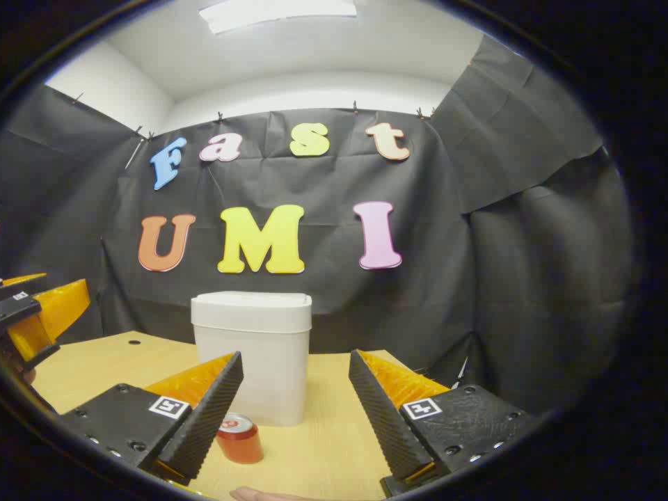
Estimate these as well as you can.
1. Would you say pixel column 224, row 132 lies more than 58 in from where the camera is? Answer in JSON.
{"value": false}
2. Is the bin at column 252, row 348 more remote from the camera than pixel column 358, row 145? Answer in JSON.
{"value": false}
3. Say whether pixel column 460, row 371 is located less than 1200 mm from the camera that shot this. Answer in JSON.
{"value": true}
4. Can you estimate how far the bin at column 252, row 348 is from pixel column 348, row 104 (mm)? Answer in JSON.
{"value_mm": 1387}
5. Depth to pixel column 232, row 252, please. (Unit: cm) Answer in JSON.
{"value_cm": 81.1}
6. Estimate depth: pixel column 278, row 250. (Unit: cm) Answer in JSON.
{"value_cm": 83.1}
